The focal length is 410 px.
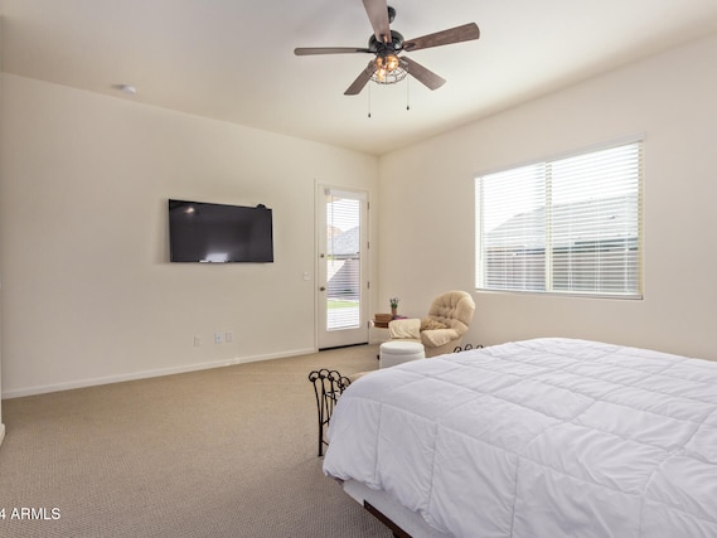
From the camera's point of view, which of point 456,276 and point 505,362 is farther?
point 456,276

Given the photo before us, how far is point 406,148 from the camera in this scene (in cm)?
596

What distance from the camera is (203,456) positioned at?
2659 mm

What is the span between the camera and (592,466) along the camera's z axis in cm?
108

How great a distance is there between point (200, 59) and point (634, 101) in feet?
12.3

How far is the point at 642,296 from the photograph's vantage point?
3453 millimetres

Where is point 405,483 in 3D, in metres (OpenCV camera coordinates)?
(0.17, 0.79, 1.49)

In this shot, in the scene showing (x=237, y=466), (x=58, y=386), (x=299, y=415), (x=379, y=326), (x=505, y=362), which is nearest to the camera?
(x=505, y=362)

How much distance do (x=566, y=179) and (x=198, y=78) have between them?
12.2 ft

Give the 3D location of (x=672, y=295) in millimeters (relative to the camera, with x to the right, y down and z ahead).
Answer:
(2578, 217, 3253)

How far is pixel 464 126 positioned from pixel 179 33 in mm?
3294

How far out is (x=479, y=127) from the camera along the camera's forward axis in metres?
4.87

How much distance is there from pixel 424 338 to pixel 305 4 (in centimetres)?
298

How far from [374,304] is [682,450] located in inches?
211

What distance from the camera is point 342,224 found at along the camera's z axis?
6081mm

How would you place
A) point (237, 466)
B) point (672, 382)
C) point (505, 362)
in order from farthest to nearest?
point (237, 466) → point (505, 362) → point (672, 382)

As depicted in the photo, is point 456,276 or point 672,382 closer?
point 672,382

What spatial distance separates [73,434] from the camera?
303cm

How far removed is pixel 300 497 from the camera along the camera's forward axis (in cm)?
217

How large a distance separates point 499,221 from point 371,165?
2.44 metres

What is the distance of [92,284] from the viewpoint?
13.9 ft

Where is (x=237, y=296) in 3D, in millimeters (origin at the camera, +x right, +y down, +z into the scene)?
(-1494, 344, 5142)
